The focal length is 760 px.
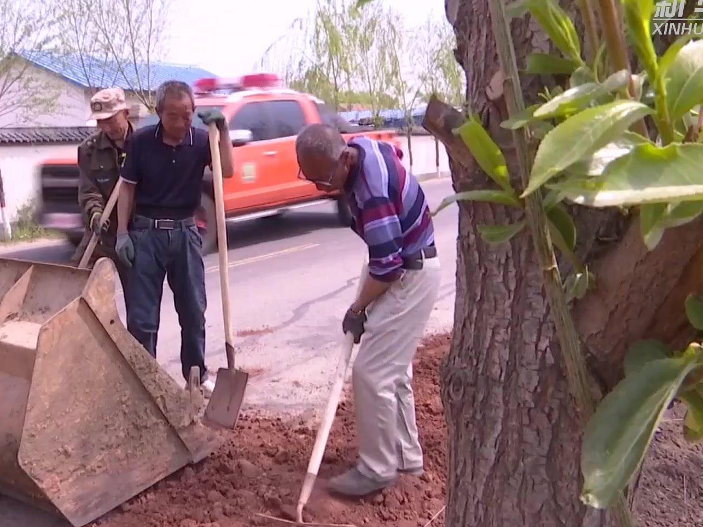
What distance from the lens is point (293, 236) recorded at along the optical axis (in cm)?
1162

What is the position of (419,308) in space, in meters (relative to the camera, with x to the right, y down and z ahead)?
(0.29, 0.19, 3.30)

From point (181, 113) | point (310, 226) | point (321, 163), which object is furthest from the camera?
point (310, 226)

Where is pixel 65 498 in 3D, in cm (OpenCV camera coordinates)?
(-112, 92, 292)

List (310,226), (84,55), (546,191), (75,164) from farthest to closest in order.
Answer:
(84,55), (310,226), (75,164), (546,191)

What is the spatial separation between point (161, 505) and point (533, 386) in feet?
7.21

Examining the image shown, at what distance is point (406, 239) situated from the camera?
3297mm

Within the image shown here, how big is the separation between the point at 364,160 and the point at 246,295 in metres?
4.66

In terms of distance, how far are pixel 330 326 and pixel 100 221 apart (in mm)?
2364

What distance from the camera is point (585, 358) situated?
1.19 meters

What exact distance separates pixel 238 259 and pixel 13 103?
6586 mm

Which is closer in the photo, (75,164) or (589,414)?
(589,414)

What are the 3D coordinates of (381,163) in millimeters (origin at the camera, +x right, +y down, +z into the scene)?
(119, -408, 3093)

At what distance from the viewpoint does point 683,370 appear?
0.91 meters

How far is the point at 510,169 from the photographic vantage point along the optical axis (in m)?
1.16

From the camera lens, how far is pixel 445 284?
7.97 metres

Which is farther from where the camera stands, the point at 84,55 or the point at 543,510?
the point at 84,55

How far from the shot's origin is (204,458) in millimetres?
3510

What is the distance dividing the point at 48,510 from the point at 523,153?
9.67ft

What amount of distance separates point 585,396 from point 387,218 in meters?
2.02

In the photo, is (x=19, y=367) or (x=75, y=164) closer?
(x=19, y=367)

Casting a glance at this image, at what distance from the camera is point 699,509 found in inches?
118

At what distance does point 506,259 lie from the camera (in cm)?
151
